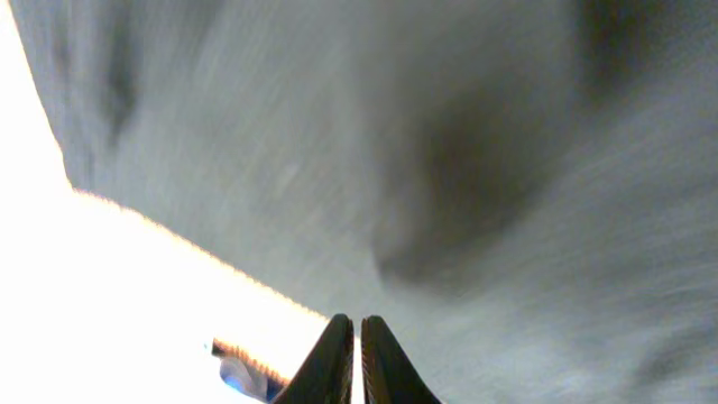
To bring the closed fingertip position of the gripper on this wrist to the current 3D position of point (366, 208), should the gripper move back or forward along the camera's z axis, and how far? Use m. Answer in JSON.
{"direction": "forward", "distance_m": 0.018}

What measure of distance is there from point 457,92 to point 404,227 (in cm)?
4.6

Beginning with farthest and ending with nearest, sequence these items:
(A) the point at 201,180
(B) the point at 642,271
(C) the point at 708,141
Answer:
(A) the point at 201,180 > (B) the point at 642,271 > (C) the point at 708,141

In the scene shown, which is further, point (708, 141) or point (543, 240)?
point (543, 240)

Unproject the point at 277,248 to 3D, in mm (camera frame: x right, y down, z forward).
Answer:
(-30, 18, 140)

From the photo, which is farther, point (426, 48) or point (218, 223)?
point (218, 223)

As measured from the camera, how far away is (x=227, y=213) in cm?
13.7

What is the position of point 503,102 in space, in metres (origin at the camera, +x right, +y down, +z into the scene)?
(0.032, -0.021, 0.078)

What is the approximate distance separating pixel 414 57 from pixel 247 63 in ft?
0.146

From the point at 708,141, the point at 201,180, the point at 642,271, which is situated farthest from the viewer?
the point at 201,180

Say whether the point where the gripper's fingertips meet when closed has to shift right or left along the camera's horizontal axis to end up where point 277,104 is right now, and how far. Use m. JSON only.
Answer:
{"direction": "left", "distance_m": 0.021}

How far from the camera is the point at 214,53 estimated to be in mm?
96

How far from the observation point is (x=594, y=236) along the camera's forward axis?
9.1 cm

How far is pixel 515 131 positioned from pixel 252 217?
92 millimetres

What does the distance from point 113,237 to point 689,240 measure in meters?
0.231

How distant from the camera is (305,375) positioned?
0.204ft

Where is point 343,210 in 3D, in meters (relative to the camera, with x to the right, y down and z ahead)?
(-0.004, 0.003, 0.117)

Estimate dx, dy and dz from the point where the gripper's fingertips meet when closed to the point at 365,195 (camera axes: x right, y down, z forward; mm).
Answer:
(3, -36, 15)

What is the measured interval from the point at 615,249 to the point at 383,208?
0.062m

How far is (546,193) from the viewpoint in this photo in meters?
0.088

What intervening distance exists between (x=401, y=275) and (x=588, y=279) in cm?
5.6

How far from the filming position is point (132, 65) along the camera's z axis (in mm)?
108

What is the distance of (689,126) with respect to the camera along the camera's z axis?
0.225 ft

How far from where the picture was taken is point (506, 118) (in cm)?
8.0

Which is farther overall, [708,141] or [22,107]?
[22,107]

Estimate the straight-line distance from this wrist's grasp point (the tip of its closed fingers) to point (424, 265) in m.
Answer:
0.037

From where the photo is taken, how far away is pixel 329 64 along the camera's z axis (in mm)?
87
